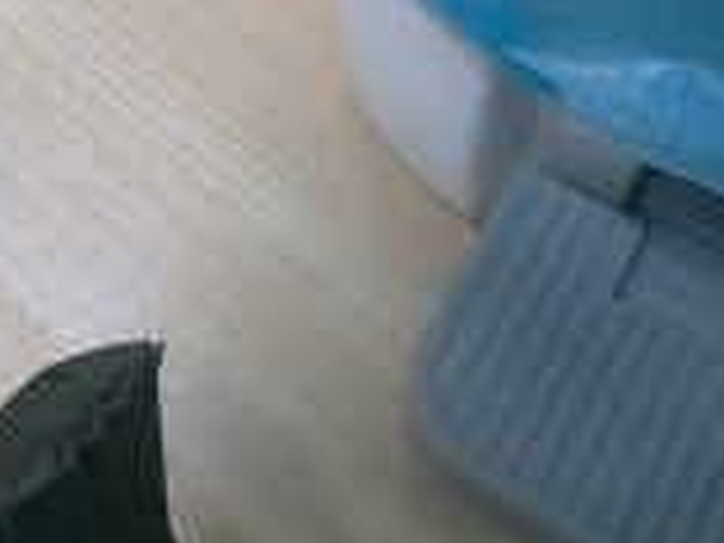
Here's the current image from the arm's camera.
3D distance between point (71,373) and the grey ribbed foot pedal near (633,447) - 0.051 meters
the grey ribbed foot pedal near (633,447) z distance from camera - 0.093 meters
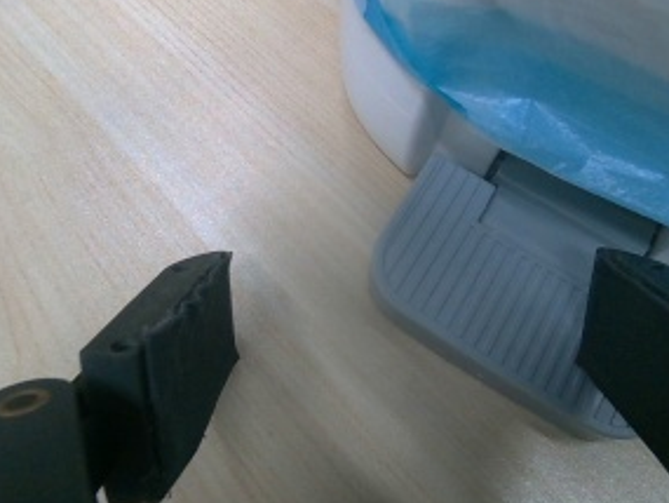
3D distance between point (235,490) and the grey pedal near (494,299) - 0.064 meters
the grey pedal near (494,299) z distance from camera - 0.110 meters
